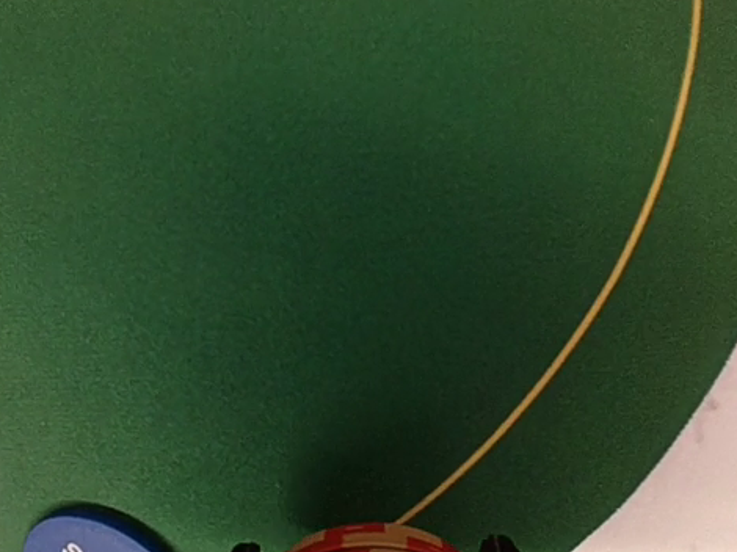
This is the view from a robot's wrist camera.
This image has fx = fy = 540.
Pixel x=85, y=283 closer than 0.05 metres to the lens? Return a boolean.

False

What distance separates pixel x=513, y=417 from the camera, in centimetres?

~10.3 centimetres

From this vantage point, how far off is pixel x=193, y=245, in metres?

~0.098 metres

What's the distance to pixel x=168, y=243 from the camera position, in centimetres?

~9.8 centimetres

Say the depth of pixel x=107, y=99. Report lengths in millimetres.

~95 millimetres

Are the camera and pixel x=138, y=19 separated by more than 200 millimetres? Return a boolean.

False

